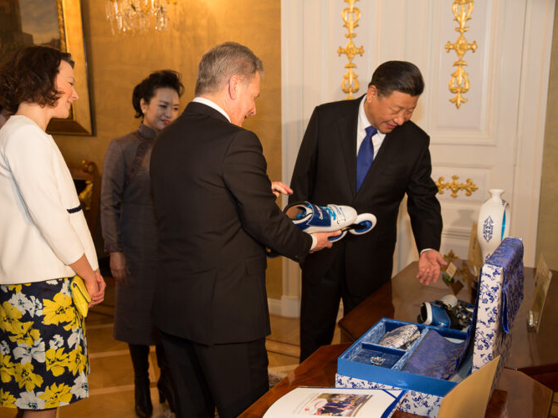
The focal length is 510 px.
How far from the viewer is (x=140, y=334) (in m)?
2.69

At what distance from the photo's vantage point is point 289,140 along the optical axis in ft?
12.8

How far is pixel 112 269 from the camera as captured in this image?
270cm

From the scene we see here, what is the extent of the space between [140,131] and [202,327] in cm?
139

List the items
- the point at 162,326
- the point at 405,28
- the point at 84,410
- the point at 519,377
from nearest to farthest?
1. the point at 519,377
2. the point at 162,326
3. the point at 84,410
4. the point at 405,28

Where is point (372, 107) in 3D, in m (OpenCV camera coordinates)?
(0.43, -0.46, 2.34)

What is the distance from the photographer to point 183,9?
418cm

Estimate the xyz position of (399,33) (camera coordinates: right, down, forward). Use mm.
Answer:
(801, -1167, 3431)

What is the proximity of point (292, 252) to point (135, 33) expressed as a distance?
340 cm

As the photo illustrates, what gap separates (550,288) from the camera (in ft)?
7.37

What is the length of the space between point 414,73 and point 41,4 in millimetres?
3941

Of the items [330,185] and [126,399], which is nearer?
[330,185]

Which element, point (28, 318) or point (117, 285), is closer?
point (28, 318)

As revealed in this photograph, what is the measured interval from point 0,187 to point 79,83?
10.7 ft

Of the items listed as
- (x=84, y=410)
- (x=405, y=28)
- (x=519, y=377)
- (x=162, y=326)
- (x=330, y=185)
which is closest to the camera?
(x=519, y=377)

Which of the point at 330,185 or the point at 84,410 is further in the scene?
the point at 84,410

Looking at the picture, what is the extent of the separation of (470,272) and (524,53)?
149 centimetres

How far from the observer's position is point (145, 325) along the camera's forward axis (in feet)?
8.81

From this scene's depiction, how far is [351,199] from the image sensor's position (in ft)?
7.76

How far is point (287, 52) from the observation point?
12.5 feet

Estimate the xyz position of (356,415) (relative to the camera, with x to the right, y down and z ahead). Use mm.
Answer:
(159, 423, 1055)

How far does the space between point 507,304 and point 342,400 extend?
0.46m

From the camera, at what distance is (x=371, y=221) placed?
82.7 inches
